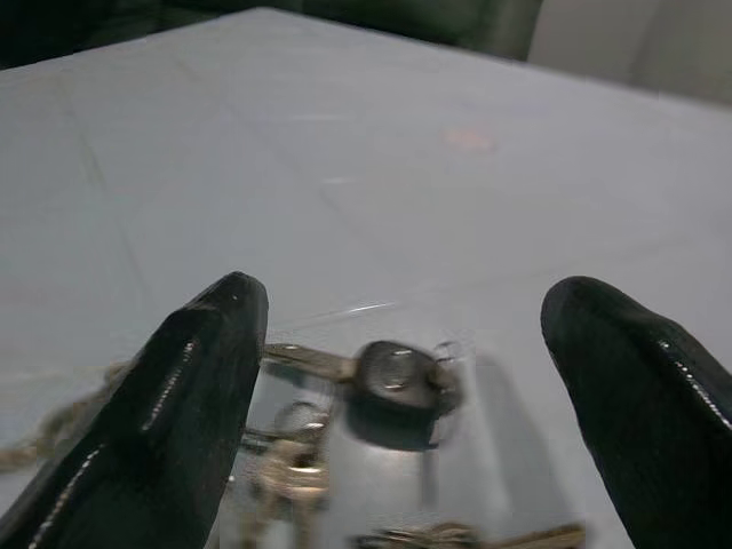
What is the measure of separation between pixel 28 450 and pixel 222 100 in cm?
32.2

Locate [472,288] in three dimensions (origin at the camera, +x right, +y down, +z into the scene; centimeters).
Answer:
(5.1, 1.2, 22.0)

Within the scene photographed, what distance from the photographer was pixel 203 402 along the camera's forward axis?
66 mm

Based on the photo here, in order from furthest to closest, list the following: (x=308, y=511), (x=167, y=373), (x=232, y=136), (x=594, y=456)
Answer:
(x=232, y=136) > (x=308, y=511) > (x=594, y=456) > (x=167, y=373)

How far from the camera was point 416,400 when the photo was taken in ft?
0.495

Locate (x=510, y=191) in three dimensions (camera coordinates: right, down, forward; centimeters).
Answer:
(9.8, -4.9, 31.6)

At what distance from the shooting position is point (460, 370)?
17.4 centimetres

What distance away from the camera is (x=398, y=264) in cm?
23.0

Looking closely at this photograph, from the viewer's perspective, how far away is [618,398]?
0.075m

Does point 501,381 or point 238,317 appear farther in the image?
point 501,381

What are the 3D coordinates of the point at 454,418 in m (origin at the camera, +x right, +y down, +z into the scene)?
(0.030, 0.052, 0.157)

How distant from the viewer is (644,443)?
69mm

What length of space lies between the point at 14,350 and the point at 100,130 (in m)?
0.200

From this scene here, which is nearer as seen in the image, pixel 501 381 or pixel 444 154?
pixel 501 381

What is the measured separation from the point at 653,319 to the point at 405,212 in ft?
0.670

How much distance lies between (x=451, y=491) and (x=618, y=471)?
0.234 feet

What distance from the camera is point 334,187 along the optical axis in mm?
289

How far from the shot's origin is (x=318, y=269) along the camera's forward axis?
21.8 cm

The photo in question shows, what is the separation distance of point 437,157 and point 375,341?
20.8 centimetres

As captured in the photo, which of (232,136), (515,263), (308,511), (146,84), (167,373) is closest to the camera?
(167,373)

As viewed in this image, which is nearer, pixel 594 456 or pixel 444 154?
pixel 594 456

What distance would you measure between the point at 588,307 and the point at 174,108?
35.9 cm

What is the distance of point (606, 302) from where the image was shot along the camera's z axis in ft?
0.275
